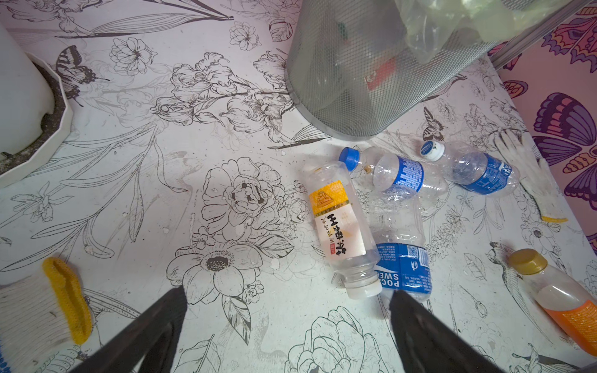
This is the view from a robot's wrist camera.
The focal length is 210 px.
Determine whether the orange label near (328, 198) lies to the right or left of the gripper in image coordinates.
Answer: Right
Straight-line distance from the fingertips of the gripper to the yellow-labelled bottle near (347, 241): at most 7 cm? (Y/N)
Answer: N
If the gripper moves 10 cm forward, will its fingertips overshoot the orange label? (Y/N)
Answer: N
